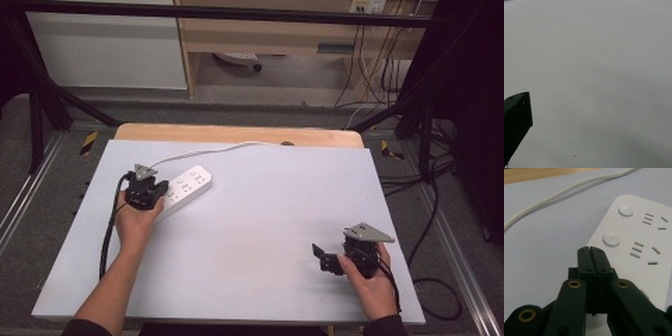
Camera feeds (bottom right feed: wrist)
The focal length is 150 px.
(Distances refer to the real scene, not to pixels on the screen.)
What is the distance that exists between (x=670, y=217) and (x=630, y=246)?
59 mm

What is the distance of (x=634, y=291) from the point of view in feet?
0.225

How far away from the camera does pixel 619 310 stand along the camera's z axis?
2.53 inches

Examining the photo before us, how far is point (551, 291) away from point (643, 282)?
2.97 inches

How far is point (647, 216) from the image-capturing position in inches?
6.06

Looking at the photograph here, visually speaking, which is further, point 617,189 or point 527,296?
point 617,189

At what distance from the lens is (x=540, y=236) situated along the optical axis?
167 millimetres

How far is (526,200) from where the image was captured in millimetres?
202

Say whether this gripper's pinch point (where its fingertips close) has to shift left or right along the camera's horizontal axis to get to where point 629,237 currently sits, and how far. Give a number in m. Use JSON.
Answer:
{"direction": "right", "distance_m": 0.036}

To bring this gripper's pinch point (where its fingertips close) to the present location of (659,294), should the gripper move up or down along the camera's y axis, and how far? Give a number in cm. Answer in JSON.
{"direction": "down", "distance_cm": 2.1}

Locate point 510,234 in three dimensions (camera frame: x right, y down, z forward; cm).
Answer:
(-8.9, -2.0, 16.5)

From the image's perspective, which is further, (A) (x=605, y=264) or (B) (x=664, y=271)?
(B) (x=664, y=271)

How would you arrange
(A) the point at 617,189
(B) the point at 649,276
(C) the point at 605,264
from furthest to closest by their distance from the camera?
1. (A) the point at 617,189
2. (B) the point at 649,276
3. (C) the point at 605,264

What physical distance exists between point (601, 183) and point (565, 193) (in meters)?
0.061

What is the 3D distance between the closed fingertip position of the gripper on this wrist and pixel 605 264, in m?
0.030

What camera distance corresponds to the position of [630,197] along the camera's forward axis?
17.1 centimetres

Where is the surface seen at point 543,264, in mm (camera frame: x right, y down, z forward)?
(-44, 12, 147)

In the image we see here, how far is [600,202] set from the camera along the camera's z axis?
0.694 feet

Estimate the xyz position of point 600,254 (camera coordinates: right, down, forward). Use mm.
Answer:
(8, 2, 95)

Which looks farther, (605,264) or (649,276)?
(649,276)

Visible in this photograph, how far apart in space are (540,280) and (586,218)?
97mm

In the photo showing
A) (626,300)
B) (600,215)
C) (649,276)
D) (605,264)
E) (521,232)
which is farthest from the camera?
(600,215)

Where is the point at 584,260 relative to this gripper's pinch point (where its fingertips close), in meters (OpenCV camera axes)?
(-0.001, -0.002, -0.026)

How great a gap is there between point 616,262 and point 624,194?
14.6 centimetres

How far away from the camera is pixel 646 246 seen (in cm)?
13.2

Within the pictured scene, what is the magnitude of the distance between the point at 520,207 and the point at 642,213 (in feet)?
0.489

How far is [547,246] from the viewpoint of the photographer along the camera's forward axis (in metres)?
0.161
